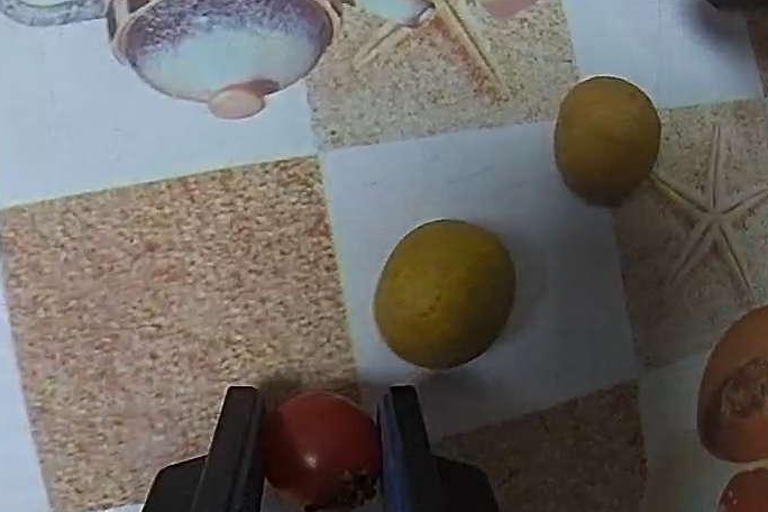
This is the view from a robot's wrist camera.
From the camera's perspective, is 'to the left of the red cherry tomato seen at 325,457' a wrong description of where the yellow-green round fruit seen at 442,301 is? Yes.
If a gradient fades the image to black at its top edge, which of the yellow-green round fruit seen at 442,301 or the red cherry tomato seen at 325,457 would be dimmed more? The yellow-green round fruit.
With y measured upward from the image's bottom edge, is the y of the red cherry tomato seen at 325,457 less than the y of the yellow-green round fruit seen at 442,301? Yes.
